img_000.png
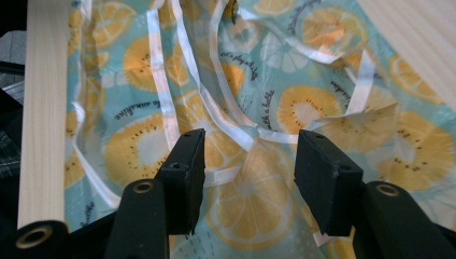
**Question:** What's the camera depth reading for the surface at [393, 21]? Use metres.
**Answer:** 0.197

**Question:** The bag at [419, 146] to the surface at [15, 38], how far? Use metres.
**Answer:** 1.846

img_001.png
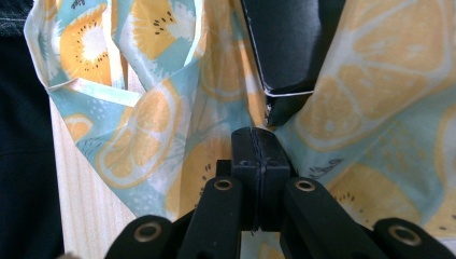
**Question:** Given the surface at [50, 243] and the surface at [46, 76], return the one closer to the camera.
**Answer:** surface at [46, 76]

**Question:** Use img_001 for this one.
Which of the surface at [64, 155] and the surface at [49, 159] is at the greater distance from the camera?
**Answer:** surface at [49, 159]

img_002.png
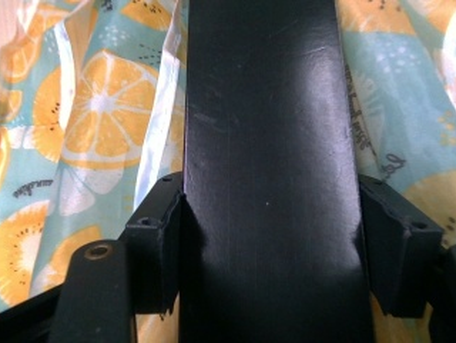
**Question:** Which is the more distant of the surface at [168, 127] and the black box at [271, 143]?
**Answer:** surface at [168, 127]

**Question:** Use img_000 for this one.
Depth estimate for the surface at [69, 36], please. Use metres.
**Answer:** 0.258

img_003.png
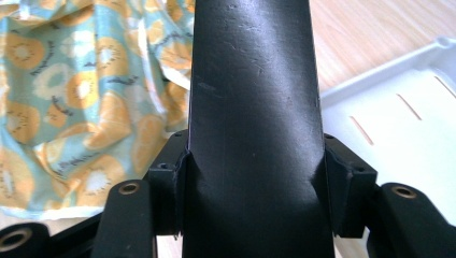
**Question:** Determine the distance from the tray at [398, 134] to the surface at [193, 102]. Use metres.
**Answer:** 0.241

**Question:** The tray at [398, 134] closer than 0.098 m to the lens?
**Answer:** No

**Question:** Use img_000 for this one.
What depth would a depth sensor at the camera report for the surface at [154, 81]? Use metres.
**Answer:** 0.207

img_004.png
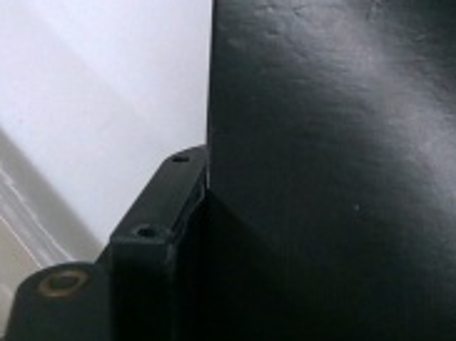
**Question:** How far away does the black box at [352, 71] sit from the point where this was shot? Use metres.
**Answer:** 0.085

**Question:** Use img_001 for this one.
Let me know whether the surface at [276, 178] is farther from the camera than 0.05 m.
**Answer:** Yes

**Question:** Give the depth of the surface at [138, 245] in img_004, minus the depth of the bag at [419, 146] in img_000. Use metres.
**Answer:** -0.081

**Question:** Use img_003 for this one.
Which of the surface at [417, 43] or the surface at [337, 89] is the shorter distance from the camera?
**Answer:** surface at [337, 89]

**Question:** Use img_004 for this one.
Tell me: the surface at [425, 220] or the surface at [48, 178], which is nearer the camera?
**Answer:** surface at [425, 220]

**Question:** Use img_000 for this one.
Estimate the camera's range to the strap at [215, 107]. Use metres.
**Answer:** 0.180

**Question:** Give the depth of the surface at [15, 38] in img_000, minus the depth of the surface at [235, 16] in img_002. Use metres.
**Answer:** 1.214

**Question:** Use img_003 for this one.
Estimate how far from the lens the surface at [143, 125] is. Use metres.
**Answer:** 0.190

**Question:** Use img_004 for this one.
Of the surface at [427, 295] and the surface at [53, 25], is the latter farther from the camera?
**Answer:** Yes

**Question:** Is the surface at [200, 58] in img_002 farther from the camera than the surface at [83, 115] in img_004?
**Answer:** No

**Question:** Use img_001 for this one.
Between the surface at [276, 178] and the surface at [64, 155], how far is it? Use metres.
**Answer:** 0.111

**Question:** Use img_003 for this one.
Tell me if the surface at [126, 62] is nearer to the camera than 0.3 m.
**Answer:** Yes

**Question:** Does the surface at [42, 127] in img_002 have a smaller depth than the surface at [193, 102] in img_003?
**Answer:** No

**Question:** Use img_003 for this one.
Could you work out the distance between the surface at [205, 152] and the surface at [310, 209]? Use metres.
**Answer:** 0.041

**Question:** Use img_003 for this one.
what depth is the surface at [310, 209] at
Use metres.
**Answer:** 0.078

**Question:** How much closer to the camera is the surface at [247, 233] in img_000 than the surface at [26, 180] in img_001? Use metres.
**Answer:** 0.031

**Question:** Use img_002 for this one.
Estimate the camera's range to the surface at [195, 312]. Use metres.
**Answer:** 0.080

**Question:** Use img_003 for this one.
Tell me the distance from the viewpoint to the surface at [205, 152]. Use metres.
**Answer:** 0.084

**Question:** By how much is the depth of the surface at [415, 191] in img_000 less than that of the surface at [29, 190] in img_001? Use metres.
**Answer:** 0.028

